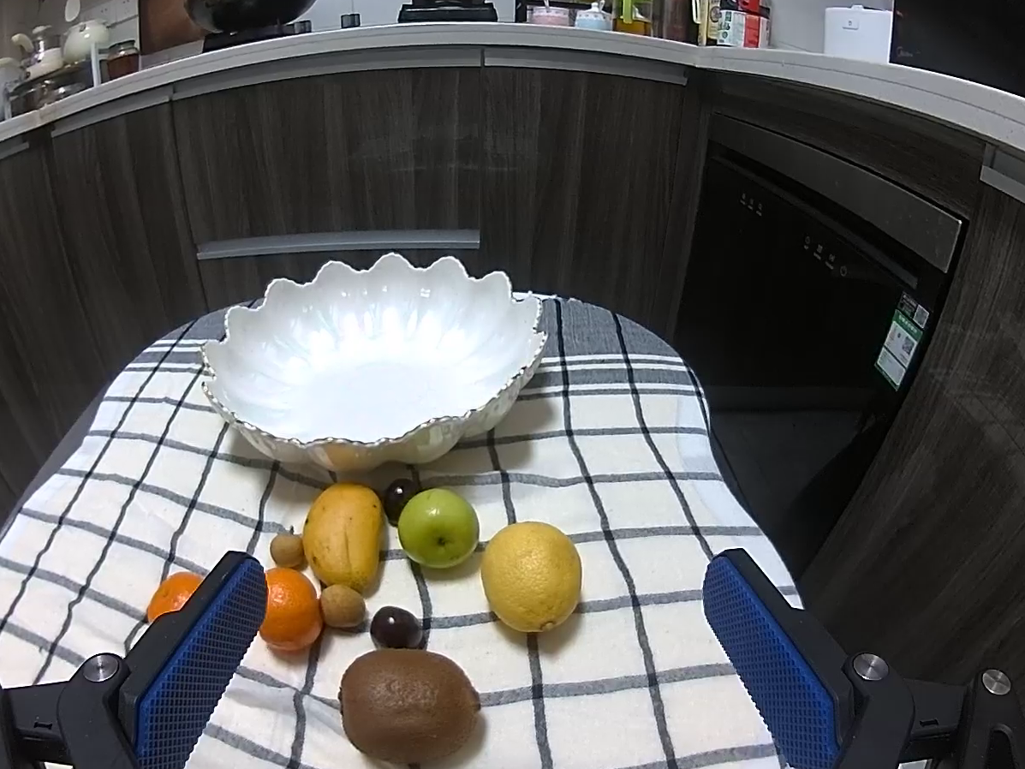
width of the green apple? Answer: 4.7 cm
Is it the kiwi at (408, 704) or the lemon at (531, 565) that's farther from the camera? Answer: the lemon
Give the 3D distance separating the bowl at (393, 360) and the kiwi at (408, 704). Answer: 34.3 cm
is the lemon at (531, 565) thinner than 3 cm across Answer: no
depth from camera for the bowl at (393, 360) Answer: 49.1 cm
